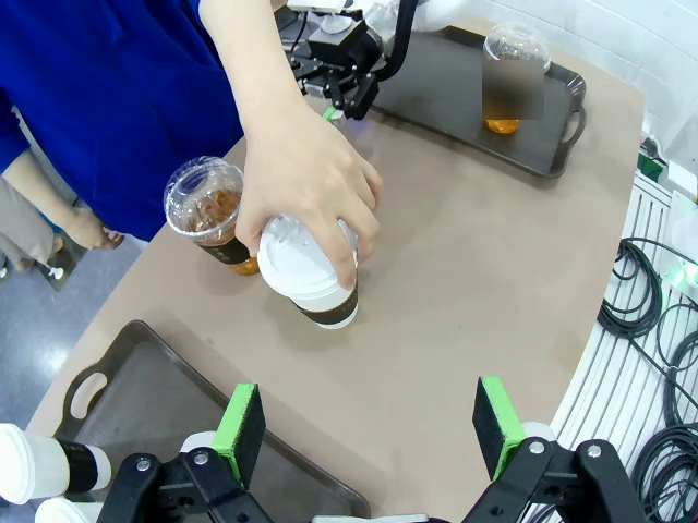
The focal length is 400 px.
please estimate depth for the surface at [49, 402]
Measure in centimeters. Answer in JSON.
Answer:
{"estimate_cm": 45.7}
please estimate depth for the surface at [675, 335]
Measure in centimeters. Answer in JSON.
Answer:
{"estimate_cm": 53.6}
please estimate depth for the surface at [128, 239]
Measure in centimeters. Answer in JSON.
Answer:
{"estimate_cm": 163.0}
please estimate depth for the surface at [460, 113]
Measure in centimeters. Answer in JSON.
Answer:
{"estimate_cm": 58.4}
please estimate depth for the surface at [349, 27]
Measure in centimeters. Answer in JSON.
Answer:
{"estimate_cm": 42.7}
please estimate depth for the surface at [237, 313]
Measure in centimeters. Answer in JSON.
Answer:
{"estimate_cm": 49.1}
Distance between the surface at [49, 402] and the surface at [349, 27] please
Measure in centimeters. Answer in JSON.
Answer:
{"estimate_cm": 68.3}
